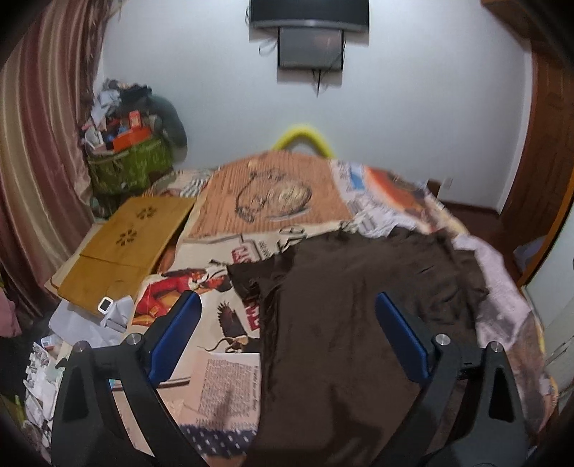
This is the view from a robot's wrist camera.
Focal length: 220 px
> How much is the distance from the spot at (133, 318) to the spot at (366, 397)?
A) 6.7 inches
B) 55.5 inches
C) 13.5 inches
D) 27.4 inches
C
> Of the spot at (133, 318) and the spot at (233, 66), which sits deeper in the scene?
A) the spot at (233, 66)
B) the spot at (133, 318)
A
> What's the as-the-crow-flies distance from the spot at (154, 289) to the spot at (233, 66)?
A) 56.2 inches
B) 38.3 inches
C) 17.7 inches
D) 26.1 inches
A
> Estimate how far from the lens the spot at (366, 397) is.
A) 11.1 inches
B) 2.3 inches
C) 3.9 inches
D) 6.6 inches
D
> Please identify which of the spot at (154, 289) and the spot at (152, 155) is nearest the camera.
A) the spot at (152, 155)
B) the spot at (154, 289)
B
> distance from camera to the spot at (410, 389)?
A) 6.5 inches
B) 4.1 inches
A
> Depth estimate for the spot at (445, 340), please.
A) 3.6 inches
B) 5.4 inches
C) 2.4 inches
C
